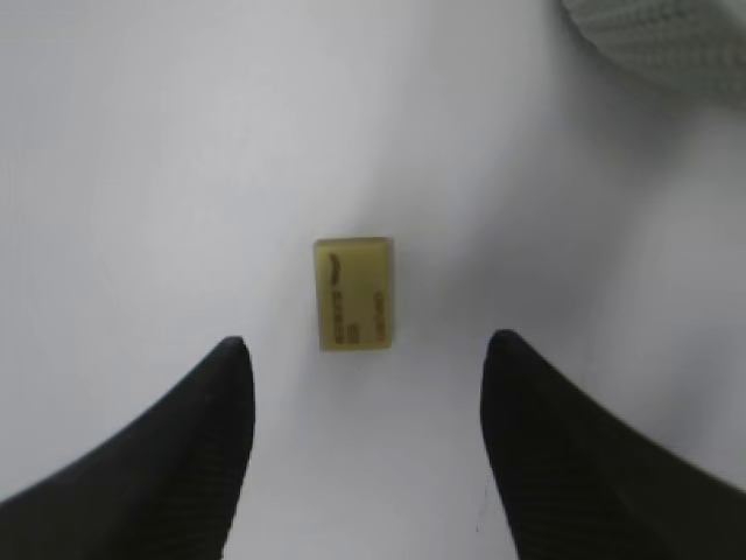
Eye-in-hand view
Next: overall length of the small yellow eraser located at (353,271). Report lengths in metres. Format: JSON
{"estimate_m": 0.032}
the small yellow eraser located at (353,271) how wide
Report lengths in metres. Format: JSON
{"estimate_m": 0.020}
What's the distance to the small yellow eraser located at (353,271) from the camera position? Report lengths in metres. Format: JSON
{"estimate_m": 0.158}
